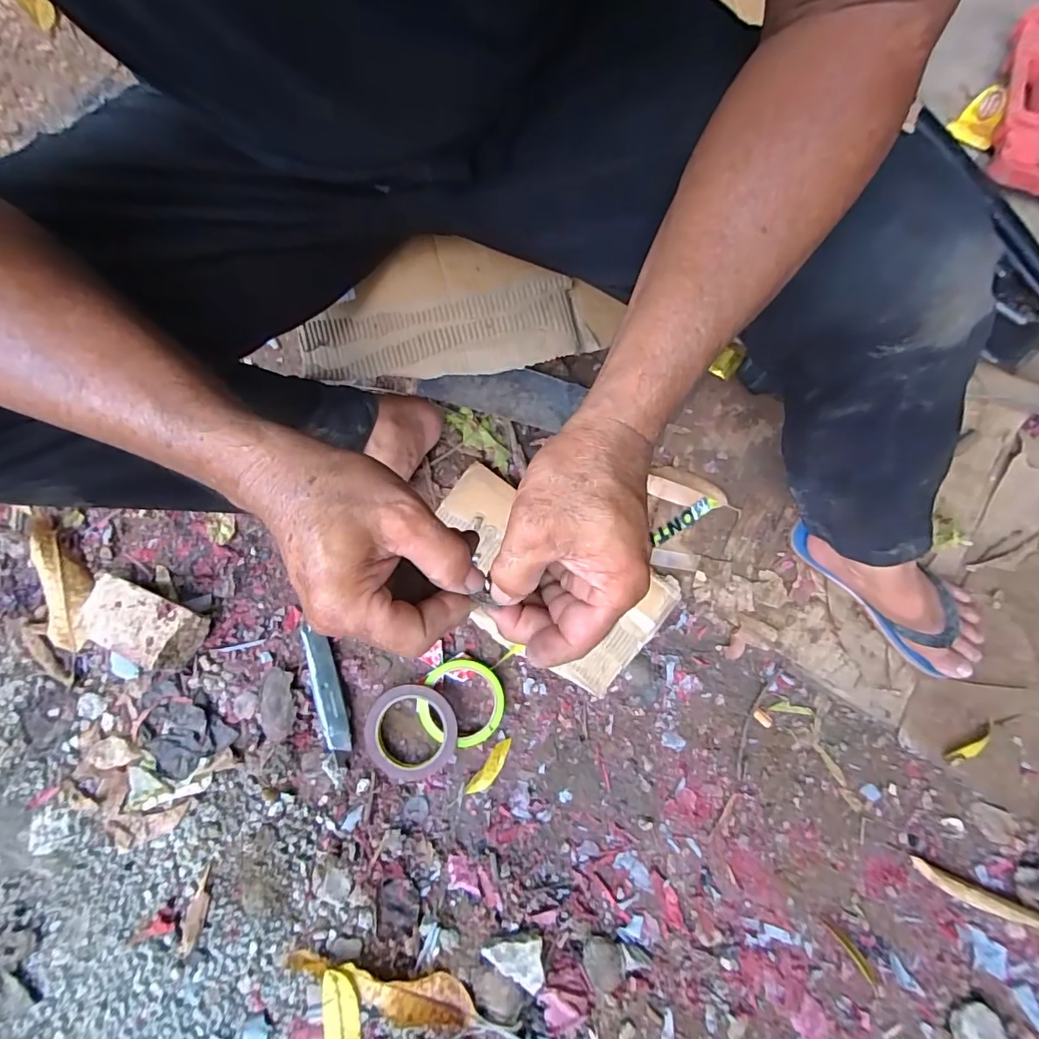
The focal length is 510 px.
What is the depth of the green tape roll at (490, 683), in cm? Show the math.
Endpoints: (460, 657), (460, 748)
Real size ≈ 10.5 cm
Apparent size = 748 − 657 = 91 px
Distance = focal length × real size ÷ apparent size = 510 × 10.5 ÷ 91 = 58.8 cm
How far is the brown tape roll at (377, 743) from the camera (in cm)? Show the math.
Endpoints: (410, 684), (410, 781)
Real size ≈ 11.2 cm
Apparent size = 781 − 684 = 97 px
Distance = focal length × real size ÷ apparent size = 510 × 11.2 ÷ 97 = 58.9 cm
